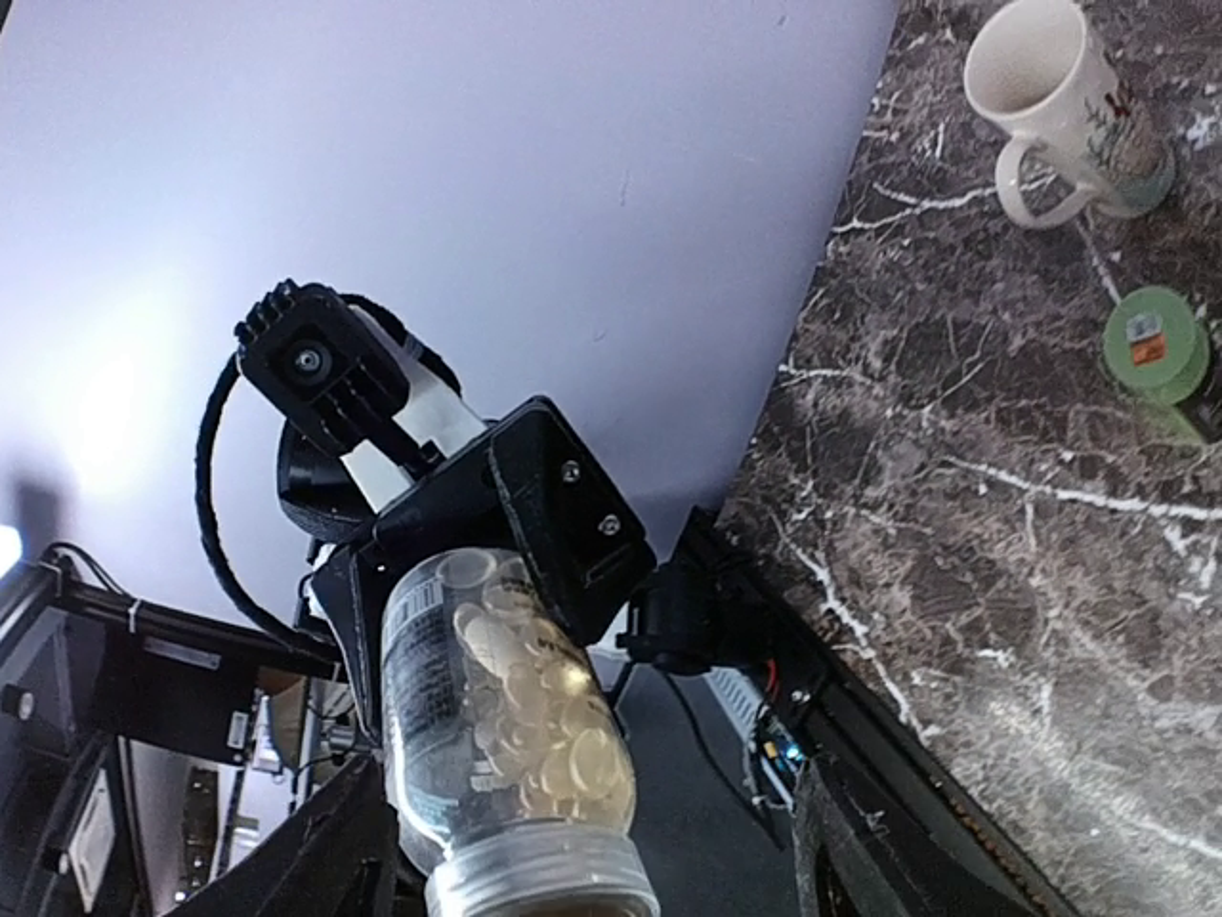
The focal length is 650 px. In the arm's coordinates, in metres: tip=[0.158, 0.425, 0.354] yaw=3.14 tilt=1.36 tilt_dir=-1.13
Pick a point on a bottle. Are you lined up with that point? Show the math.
Bottle: at (510, 788)
Going straight down, the gripper lands at: (1201, 732)
Offset right in the picture: about -0.016 m
Offset up in the picture: about 0.002 m
Picture right, in the arm's axes = (cos(yaw), sin(yaw)) = (cos(3.14), sin(3.14)) = (-1.000, 0.002)
Picture up, in the arm's axes = (-sin(yaw), cos(yaw)) = (-0.002, -1.000)
Move = offset right * picture right + offset up * picture up = -0.016 * (-1.000, 0.002) + 0.002 * (-0.002, -1.000) = (0.016, -0.002) m
Goal = tip + move = (0.158, 0.425) + (0.016, -0.002) = (0.174, 0.423) m
Length of the move = sqrt(0.016^2 + (-0.002)^2) = 0.016 m
Lined up (within 0.02 m)? 0.016 < 0.02, so yes
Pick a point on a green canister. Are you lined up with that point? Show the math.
Green canister: at (1156, 344)
Going straight down, the gripper lands at: (1201, 732)
Offset right in the picture: about 0.077 m, after correcting for the viewing angle (in raw pixels, the point is left of the landing spot)
Offset up in the picture: about 0.151 m
Picture right, in the arm's axes = (cos(yaw), sin(yaw)) = (cos(3.14), sin(3.14)) = (-1.000, 0.002)
Picture up, in the arm's axes = (-sin(yaw), cos(yaw)) = (-0.002, -1.000)
Move = offset right * picture right + offset up * picture up = 0.077 * (-1.000, 0.002) + 0.151 * (-0.002, -1.000) = (-0.077, -0.151) m
Goal = tip + move = (0.158, 0.425) + (-0.077, -0.151) = (0.081, 0.274) m
Length of the move = sqrt((-0.077)^2 + (-0.151)^2) = 0.169 m
Lined up (within 0.02 m)? 0.169 >= 0.02, so no
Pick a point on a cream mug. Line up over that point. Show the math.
Cream mug: at (1041, 77)
Going straight down, the gripper lands at: (1201, 732)
Offset right in the picture: about 0.132 m, after correcting for the viewing angle (in raw pixels, the point is left of the landing spot)
Offset up in the picture: about 0.344 m
Picture right, in the arm's axes = (cos(yaw), sin(yaw)) = (cos(3.14), sin(3.14)) = (-1.000, 0.002)
Picture up, in the arm's axes = (-sin(yaw), cos(yaw)) = (-0.002, -1.000)
Move = offset right * picture right + offset up * picture up = 0.132 * (-1.000, 0.002) + 0.344 * (-0.002, -1.000) = (-0.133, -0.344) m
Goal = tip + move = (0.158, 0.425) + (-0.133, -0.344) = (0.025, 0.081) m
Length of the move = sqrt((-0.133)^2 + (-0.344)^2) = 0.369 m
Lined up before the move (within 0.02 m)? 0.369 >= 0.02, so no
